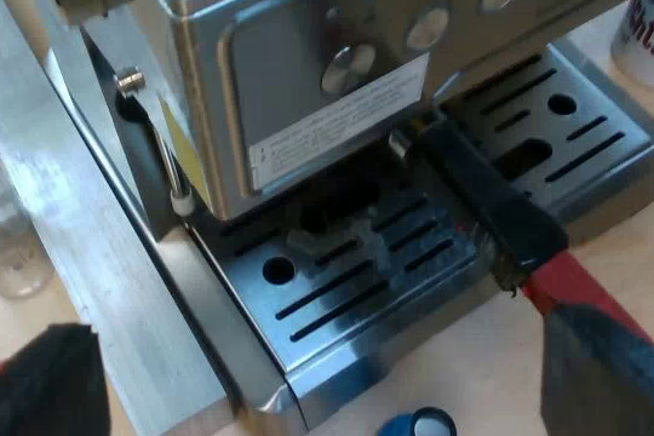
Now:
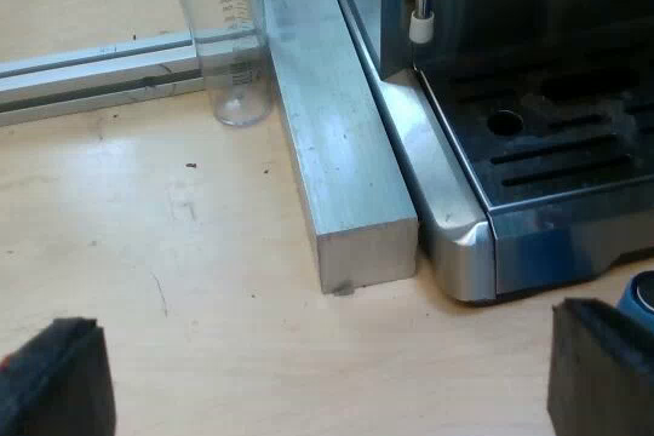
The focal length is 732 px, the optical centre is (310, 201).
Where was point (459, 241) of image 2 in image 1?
[267, 410]
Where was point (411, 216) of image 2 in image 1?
[220, 395]
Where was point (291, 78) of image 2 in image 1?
[67, 260]
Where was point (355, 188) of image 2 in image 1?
[163, 380]
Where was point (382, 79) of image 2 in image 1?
[157, 241]
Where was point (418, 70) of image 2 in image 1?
[189, 227]
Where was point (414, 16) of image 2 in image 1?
[172, 195]
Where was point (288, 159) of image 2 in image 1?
hidden
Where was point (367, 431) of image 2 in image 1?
out of view
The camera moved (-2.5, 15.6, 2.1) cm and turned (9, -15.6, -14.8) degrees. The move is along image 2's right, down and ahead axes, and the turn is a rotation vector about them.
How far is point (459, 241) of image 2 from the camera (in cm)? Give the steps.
Same point in image 1: (267, 410)
Lens distortion: small
With the camera's turn undone = (267, 410) rotated by (-9, 15.6, 14.8) degrees = (398, 551)
Shift in y = 551 - 241 = 310 px
Pixels from centre = 551 - 201 = 350 px
Depth = (focal length * move down - pixels from centre * move ahead) / shift = (732 * 15.6 - 350 * 2.1) / 310 = (11419.2 - 735) / 310 = 10684.2 / 310 = 34.5 cm
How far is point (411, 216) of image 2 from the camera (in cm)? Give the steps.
Same point in image 1: (220, 395)
Lens distortion: small
With the camera's turn undone = (220, 395) rotated by (-9, 15.6, 14.8) degrees = (355, 517)
Shift in y = 517 - 216 = 301 px
Pixels from centre = 517 - 201 = 316 px
Depth = (focal length * move down - pixels from centre * move ahead) / shift = (732 * 15.6 - 316 * 2.1) / 301 = (11419.2 - 663.6) / 301 = 10755.6 / 301 = 35.7 cm
